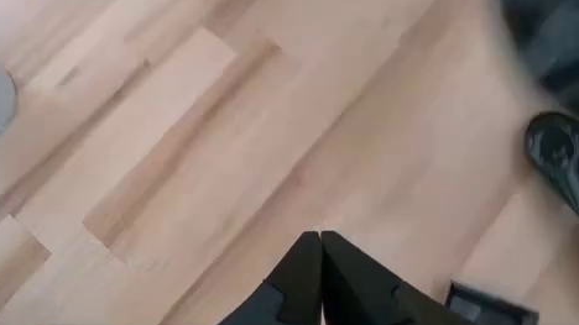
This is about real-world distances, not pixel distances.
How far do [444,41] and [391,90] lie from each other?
62mm

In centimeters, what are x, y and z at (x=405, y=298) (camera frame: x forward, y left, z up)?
(6.6, -2.0, -2.3)

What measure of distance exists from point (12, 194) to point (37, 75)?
0.314 ft

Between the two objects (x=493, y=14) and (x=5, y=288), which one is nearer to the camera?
(x=5, y=288)

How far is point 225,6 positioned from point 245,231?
184mm

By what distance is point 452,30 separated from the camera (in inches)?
12.99

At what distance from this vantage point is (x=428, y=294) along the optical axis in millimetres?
281

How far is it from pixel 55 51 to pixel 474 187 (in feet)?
1.131

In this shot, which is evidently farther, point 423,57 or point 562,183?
point 423,57

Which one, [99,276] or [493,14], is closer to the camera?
[99,276]

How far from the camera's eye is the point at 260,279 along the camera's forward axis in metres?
0.282

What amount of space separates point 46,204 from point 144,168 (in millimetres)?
77

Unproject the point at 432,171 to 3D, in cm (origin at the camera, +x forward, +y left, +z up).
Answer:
(30.2, -10.7, -0.7)

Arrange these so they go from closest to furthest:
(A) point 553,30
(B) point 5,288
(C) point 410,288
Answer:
1. (C) point 410,288
2. (B) point 5,288
3. (A) point 553,30

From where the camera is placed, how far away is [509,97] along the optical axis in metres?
0.316

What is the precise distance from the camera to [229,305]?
0.278m

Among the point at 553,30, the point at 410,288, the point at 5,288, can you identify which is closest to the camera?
the point at 410,288

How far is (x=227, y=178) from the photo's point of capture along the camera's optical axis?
0.299m

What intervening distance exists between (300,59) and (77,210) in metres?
0.205

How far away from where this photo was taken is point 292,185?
0.298 meters

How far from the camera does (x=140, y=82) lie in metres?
0.317

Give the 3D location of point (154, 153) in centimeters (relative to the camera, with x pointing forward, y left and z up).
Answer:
(30.3, 10.3, 0.6)

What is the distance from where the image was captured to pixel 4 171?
299 mm
